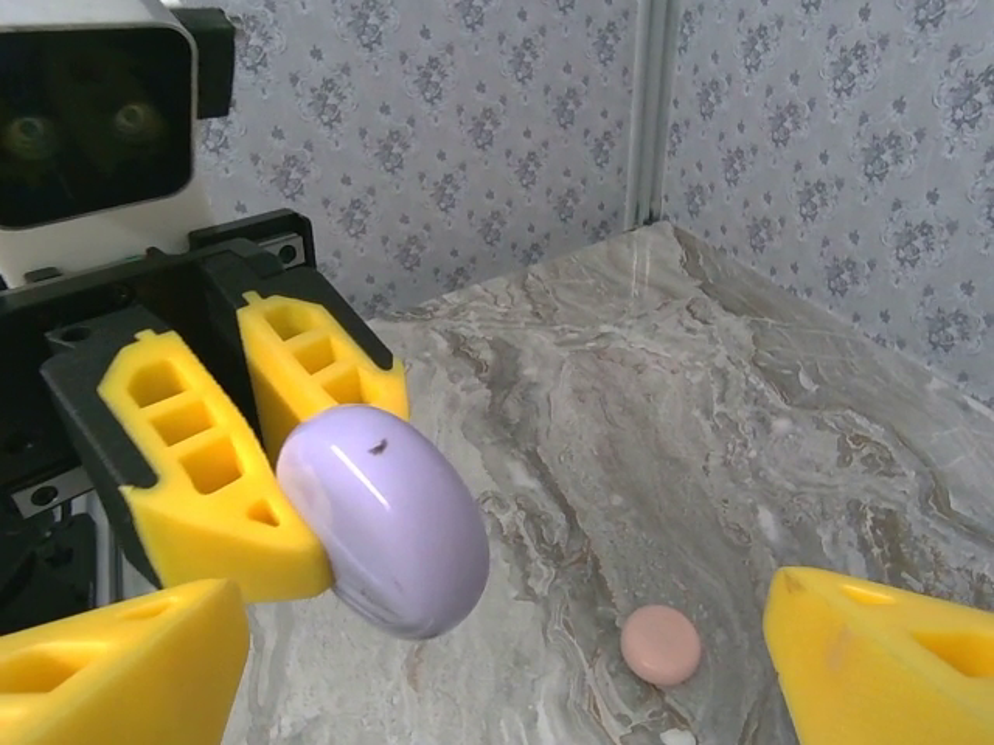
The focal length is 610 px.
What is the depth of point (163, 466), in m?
0.114
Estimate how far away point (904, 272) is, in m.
0.585
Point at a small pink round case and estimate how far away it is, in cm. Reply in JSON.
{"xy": [662, 643], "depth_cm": 37.8}
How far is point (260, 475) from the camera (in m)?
0.119
